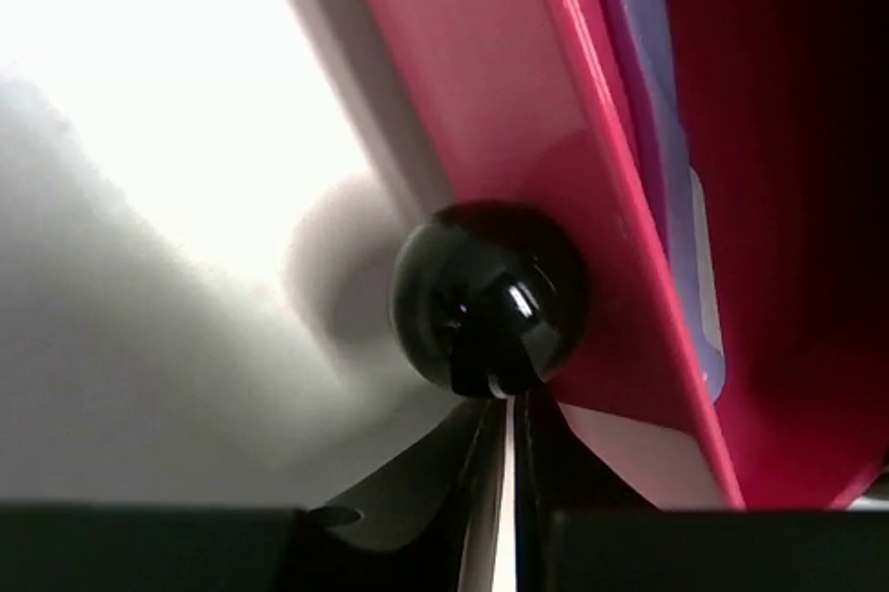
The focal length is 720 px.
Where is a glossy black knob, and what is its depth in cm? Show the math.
Location: (489, 301)
Edge pixels: (392, 298), (587, 298)
Size in pixels = 587 - 392 = 195 px
True size ≈ 2.8 cm
Depth = focal length × true size / size in pixels = 720 × 2.8 / 195 = 10.3 cm
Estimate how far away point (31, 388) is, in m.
0.103
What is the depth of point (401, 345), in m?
0.107
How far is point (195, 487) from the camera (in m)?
0.119
